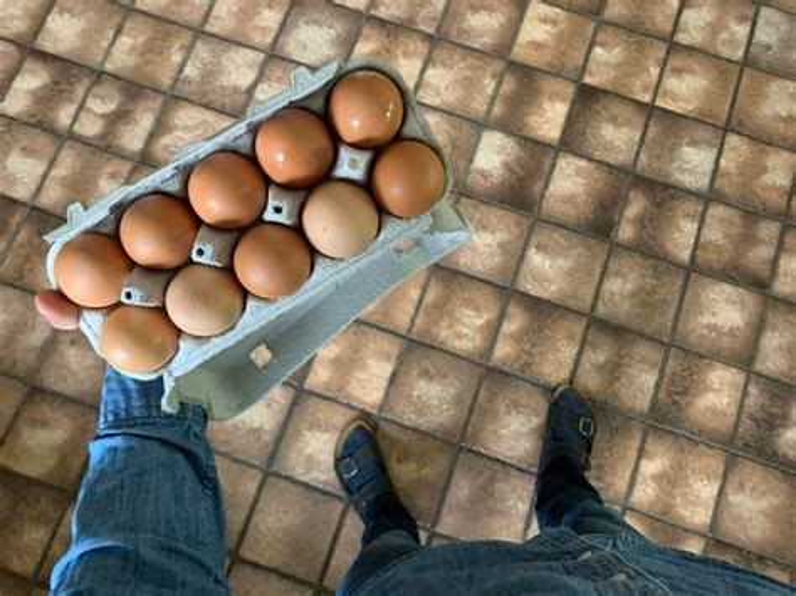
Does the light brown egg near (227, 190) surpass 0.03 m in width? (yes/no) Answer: yes
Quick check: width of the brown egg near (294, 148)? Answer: 0.043 m
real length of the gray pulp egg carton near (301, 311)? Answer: 0.242 m
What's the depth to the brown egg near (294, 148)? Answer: 0.623 m
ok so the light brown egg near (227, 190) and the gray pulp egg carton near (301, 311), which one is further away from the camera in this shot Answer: the gray pulp egg carton
